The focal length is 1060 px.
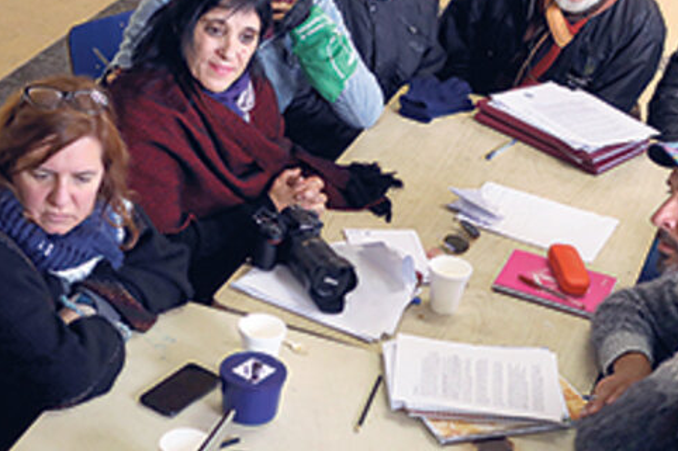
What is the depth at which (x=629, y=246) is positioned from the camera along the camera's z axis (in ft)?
9.51

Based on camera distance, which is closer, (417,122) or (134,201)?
(134,201)

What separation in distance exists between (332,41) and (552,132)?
73cm

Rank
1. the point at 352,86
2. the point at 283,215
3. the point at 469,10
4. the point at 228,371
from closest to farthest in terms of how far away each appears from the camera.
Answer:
the point at 228,371 < the point at 283,215 < the point at 352,86 < the point at 469,10

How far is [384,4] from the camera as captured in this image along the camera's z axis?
378 cm

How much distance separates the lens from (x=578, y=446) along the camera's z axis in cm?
206

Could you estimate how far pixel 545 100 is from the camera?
3.57m

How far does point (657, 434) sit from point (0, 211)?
54.4 inches

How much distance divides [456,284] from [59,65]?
3.27m

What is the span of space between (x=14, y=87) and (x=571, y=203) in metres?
2.84

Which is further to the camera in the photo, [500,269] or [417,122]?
[417,122]

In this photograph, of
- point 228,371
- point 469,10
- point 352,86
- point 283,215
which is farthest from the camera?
point 469,10

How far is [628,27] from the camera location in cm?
384

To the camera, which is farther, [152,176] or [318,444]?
[152,176]

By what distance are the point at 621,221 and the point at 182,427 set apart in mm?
1553

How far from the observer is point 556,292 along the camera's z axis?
2594 mm

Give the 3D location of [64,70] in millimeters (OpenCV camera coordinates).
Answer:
(-1329, -746, 5116)

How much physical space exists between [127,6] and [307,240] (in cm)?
367

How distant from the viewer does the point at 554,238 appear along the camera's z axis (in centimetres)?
286

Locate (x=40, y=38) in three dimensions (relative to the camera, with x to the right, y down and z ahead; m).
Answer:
(-1.51, -0.94, 5.34)

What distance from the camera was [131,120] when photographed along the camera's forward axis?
2813 mm

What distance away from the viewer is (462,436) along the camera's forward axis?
2.05m

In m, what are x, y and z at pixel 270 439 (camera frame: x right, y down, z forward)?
(-0.13, 0.41, 1.99)
